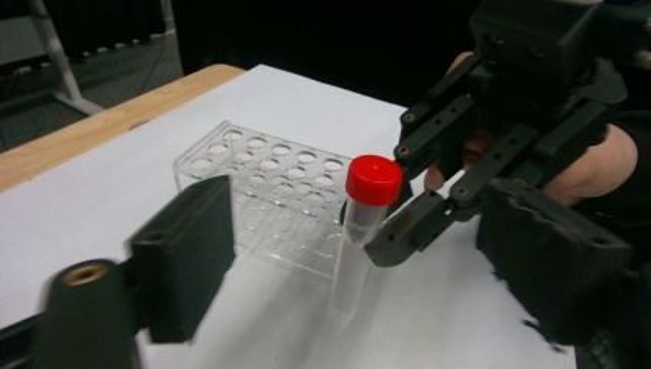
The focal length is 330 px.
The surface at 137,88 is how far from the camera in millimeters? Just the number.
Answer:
1797
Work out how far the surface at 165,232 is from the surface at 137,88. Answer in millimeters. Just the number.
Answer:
2059
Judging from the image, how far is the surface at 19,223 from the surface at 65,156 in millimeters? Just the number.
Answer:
133
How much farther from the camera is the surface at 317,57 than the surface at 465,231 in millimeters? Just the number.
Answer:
802
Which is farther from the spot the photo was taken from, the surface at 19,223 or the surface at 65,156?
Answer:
surface at 65,156
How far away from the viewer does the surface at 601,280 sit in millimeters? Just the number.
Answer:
60
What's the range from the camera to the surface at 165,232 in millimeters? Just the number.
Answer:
70
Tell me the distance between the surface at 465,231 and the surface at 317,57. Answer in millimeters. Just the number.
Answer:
952
